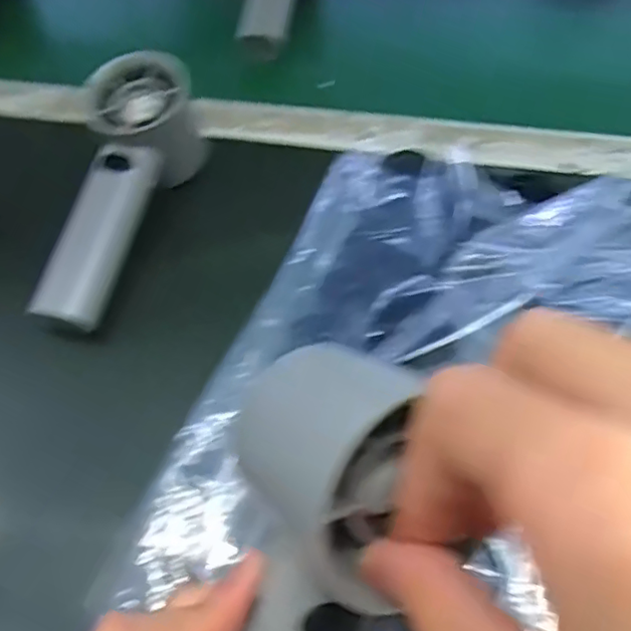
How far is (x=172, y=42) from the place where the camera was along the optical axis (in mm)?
1531

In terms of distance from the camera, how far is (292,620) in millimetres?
149

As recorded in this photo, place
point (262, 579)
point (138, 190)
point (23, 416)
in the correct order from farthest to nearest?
point (23, 416)
point (138, 190)
point (262, 579)

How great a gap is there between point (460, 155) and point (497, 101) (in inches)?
14.23

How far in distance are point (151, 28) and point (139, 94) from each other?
50.26 inches

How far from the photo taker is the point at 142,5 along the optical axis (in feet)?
4.52

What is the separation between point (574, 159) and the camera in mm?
359

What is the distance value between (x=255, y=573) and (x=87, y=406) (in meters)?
0.47

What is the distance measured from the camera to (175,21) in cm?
150.7

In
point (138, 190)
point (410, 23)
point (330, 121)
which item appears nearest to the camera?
point (138, 190)

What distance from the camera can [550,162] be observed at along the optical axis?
35.3 cm

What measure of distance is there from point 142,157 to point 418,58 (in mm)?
398

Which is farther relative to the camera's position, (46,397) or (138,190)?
(46,397)

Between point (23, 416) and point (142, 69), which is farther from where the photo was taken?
point (23, 416)

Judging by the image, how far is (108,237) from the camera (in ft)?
1.03

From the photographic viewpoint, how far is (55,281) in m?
0.30

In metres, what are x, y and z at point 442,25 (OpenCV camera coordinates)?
(0.130, -0.296, 0.601)

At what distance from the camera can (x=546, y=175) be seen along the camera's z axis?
33.3cm

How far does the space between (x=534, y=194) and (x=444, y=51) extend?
1.235 feet

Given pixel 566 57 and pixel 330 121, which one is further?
pixel 566 57

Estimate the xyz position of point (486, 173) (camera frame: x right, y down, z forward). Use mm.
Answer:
(95, -79, 328)

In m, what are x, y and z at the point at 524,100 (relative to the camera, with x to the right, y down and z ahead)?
(0.234, -0.239, 0.657)

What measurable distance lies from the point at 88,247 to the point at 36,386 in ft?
0.89
